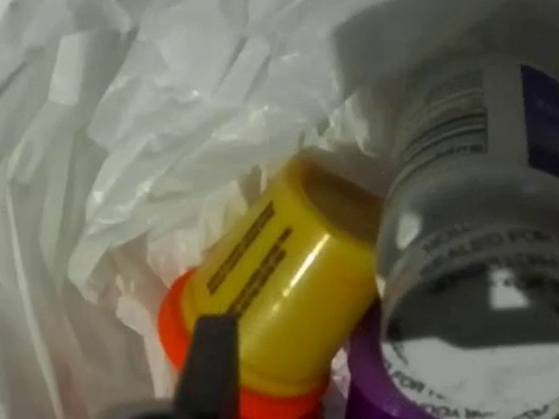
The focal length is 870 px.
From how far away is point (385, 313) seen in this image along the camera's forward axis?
0.16m

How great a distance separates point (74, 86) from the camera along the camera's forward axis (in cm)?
19.7

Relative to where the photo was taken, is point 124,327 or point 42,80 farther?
point 124,327

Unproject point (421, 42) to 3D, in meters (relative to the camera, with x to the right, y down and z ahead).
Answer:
(0.031, -0.037, 0.193)

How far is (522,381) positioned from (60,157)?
120mm

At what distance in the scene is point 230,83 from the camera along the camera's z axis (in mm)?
204

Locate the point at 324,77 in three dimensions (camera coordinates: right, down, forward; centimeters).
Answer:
(1.1, -3.0, 20.2)

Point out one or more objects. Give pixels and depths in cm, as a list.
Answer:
- tipped yellow jar (290,269): 20.8 cm
- white bottle (498,210): 15.6 cm

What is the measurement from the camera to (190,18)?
0.636 feet

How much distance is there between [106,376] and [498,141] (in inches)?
5.51

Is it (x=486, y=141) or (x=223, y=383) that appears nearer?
(x=223, y=383)

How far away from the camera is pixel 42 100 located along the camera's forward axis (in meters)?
0.20

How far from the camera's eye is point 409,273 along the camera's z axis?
0.508ft

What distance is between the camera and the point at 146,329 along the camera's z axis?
0.25 m

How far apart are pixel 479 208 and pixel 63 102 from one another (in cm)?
9.8

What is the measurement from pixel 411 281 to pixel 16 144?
0.321 feet

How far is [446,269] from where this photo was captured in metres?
0.15

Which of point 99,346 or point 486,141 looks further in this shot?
point 99,346
